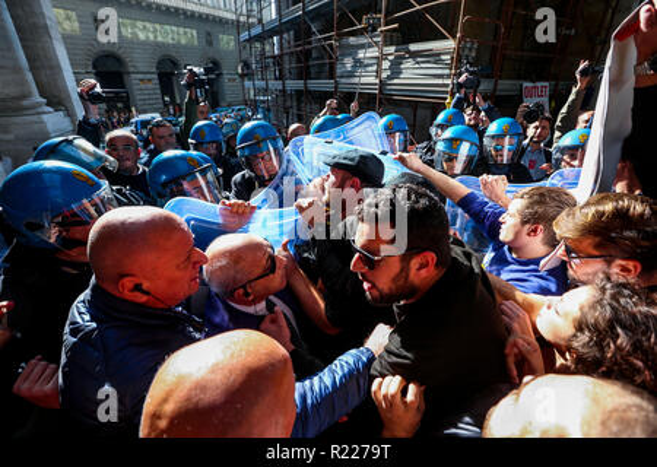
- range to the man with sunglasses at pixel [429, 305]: 750 mm
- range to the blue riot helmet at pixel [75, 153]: 1556 mm
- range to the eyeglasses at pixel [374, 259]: 850 mm
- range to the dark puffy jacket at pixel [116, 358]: 695 mm
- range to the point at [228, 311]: 929 mm
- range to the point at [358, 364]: 825 mm
